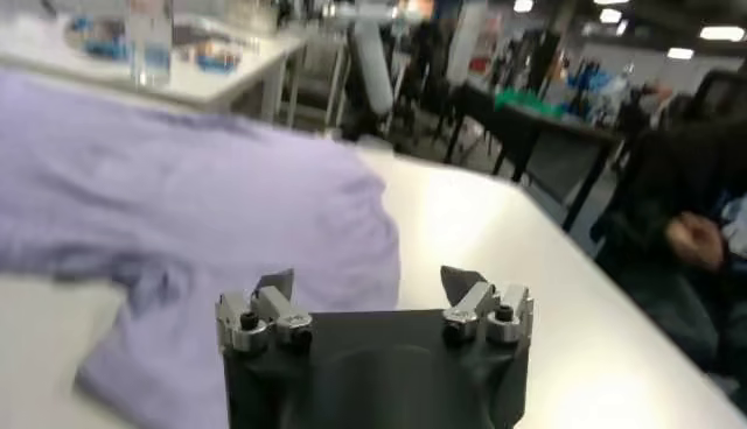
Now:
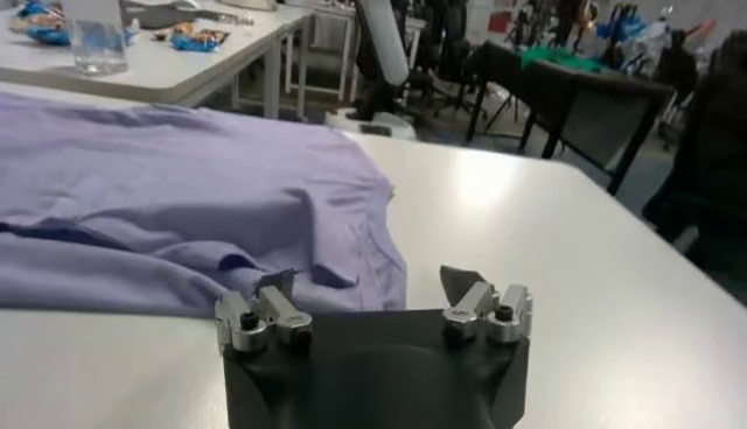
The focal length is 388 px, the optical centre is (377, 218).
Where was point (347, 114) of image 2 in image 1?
[333, 137]
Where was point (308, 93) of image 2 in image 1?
[297, 115]
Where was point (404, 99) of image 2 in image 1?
[387, 126]
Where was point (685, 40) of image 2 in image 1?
[642, 96]
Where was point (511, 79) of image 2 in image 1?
[485, 118]
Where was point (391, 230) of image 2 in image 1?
[378, 211]
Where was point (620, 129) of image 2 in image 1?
[576, 170]
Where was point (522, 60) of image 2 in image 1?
[495, 101]
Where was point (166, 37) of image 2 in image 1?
[190, 55]
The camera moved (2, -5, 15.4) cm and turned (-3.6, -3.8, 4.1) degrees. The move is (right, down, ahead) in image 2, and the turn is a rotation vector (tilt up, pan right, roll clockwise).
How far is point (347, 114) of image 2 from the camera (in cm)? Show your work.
Match in image 1: (333, 137)
Lens distortion: small
With the camera's turn undone = (333, 137) rotated by (3.6, 3.8, -4.1) degrees = (352, 114)
Parallax in x = 352 - 347 = 5 px, too small to triangulate
Estimated depth: about 235.8 cm
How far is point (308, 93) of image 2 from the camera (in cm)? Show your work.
Match in image 1: (297, 115)
Lens distortion: small
With the camera's turn undone = (297, 115) rotated by (3.6, 3.8, -4.1) degrees = (314, 95)
Parallax in x = 314 - 308 = 6 px, too small to triangulate
Estimated depth: about 365.0 cm
